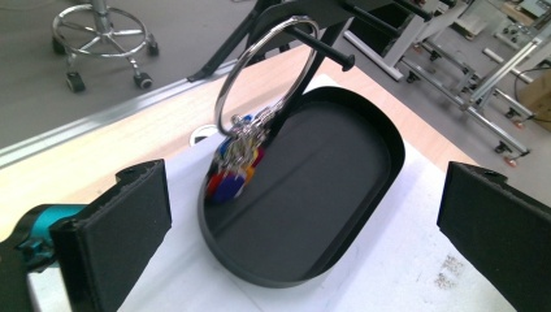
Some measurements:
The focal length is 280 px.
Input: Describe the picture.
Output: A gripper hovers over a table with white paper, where a metal ring holding a bunch of colorful items leans over a black container beside a dark stand.
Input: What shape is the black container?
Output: Oval with straight long sides
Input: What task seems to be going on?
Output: Handling a ring of colorful tags
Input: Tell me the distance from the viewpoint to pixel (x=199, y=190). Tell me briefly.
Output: The distance between the lens and pixel (x=199, y=190) is 0.274 m.
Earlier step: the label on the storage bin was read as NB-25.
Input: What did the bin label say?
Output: The bin label said NB-25.
